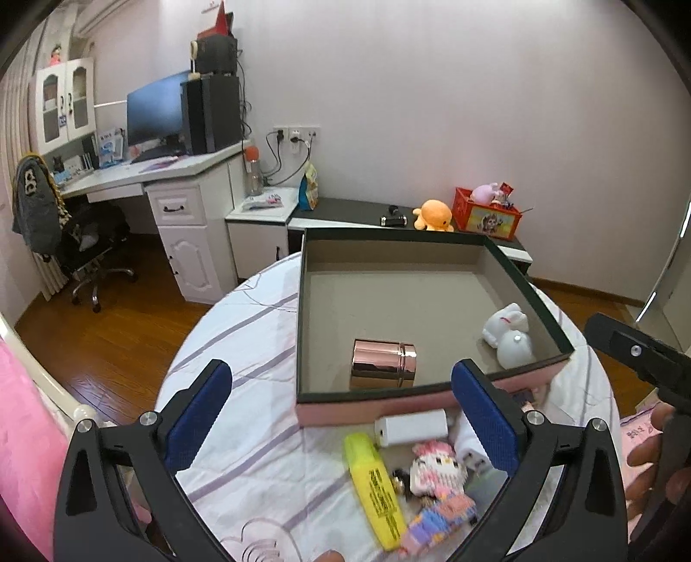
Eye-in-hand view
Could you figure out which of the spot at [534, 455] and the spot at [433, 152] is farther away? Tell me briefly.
Probably the spot at [433, 152].
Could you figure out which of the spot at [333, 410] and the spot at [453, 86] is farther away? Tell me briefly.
Probably the spot at [453, 86].
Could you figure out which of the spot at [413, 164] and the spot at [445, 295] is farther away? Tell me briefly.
Probably the spot at [413, 164].
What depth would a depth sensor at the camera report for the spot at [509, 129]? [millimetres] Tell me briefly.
Maybe 998 millimeters.
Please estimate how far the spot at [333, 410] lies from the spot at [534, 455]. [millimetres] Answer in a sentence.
My estimate is 153 millimeters.
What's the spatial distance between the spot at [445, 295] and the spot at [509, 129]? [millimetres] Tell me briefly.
Around 1293 millimeters, point to point.
